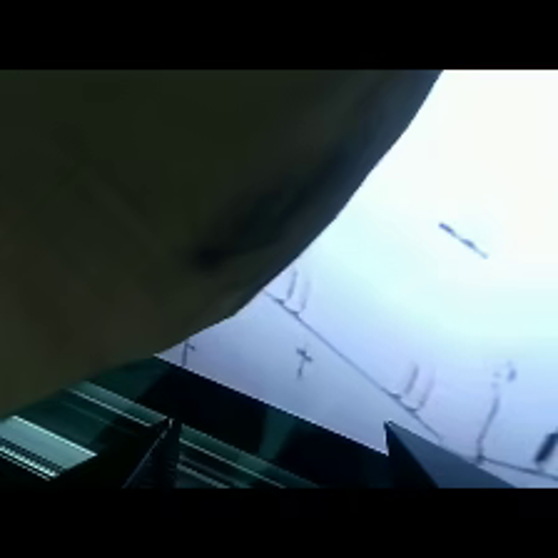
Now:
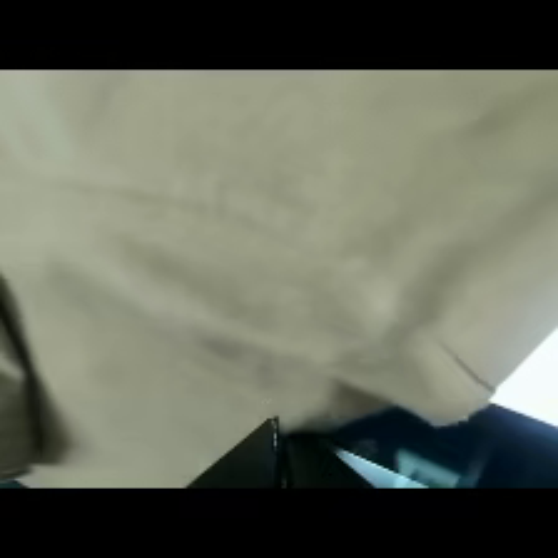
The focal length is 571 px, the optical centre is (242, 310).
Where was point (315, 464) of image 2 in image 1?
on the gripper
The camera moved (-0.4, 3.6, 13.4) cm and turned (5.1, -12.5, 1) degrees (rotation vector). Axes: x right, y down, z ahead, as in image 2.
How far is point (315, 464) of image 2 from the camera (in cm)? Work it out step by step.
In image 1: it moves with the camera, so can't triangulate
Depth ≈ 14.9 cm
